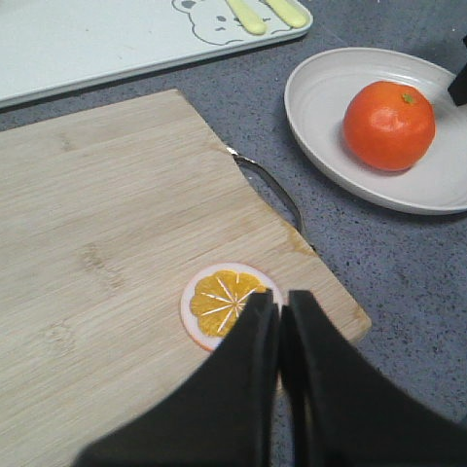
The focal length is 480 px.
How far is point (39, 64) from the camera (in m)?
0.39
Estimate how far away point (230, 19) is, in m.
0.49
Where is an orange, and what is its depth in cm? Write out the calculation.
Location: (388, 125)
Edge pixels: (357, 93), (420, 157)
Apparent span = √((420 - 357)² + (157 - 93)²) = 90 px
True span ≈ 7.0 cm
Distance from the camera = focal length × true span / apparent span = 480 × 7.0 / 90 = 37.3 cm
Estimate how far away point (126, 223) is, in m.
0.29
